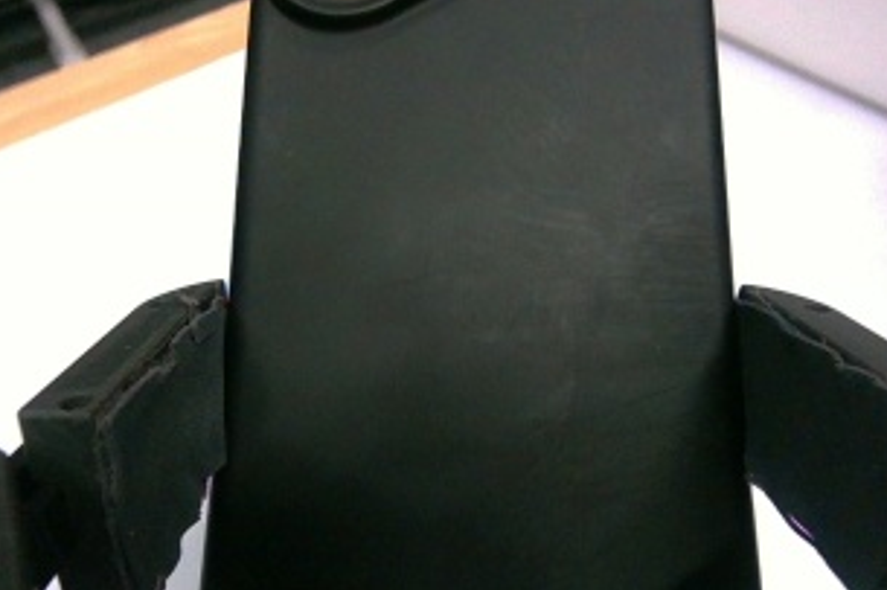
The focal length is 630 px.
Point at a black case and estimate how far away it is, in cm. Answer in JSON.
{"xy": [484, 489], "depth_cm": 8.6}
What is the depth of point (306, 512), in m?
0.09
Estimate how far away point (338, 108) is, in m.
0.10
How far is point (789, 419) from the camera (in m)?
0.08
